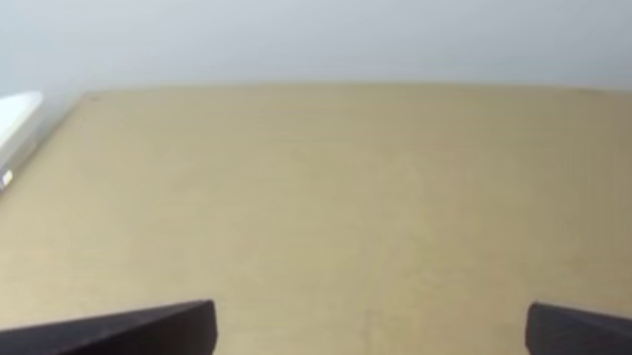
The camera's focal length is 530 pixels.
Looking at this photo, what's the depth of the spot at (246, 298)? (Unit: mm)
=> 295 millimetres.
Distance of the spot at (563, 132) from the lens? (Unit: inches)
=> 18.7 inches.
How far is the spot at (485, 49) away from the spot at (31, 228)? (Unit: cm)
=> 58.0 centimetres.
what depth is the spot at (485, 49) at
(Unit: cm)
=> 67.2 centimetres.
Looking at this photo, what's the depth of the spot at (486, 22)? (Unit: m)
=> 0.652 metres.
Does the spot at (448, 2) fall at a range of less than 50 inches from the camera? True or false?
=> True.
